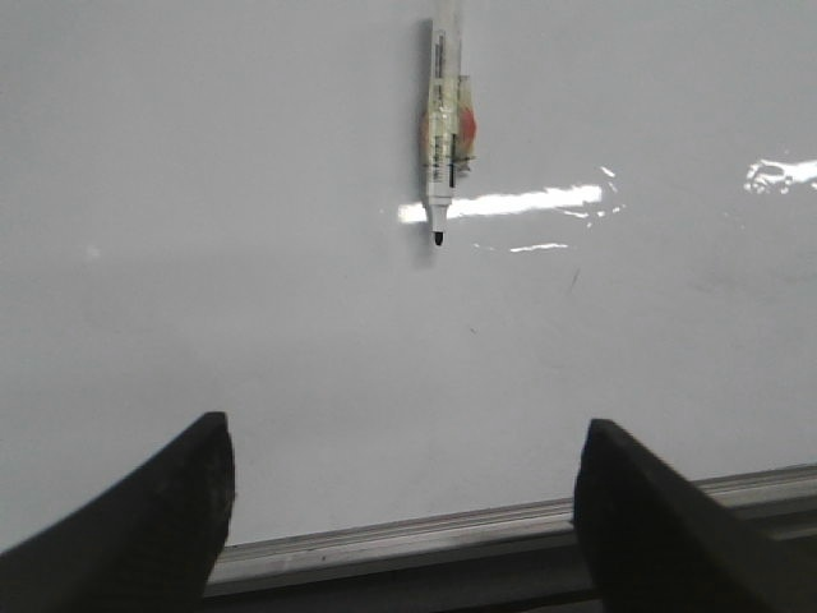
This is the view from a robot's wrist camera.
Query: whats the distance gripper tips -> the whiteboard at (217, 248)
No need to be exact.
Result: Approx. 25 centimetres.
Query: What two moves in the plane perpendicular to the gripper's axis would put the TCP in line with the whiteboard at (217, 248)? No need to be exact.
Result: Left: 10 centimetres and down: 3 centimetres.
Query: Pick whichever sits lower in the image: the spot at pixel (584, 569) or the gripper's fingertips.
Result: The spot at pixel (584, 569).
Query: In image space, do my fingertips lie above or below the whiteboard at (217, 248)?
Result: Below.
